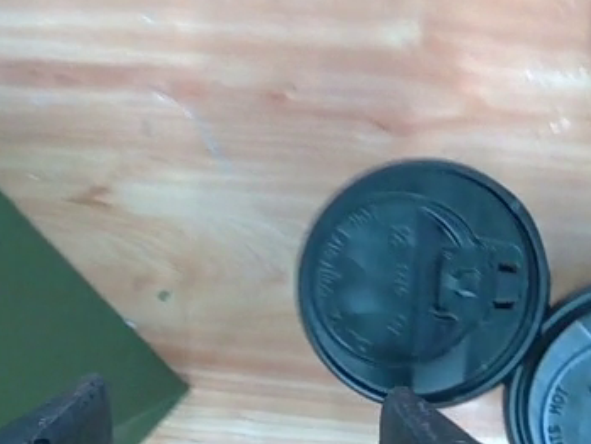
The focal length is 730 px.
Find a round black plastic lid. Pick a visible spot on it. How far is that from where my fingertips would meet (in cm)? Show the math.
Where the fingertips would meet: pixel (243, 392), depth ≈ 14.9 cm
Round black plastic lid: pixel (420, 261), depth ≈ 25.0 cm
Ahead = object depth − fingertip depth = 25.0 − 14.9 = 10.1 cm
Right of the fingertips ≈ 5.7 cm
Down from the fingertips ≈ -3.3 cm
Distance = √(ahead² + right² + down²) = √(10.1² + 5.7² + (-3.3)²) = 12.1 cm
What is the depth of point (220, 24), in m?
0.370
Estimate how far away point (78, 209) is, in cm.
39.2
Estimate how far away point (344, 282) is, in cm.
25.8
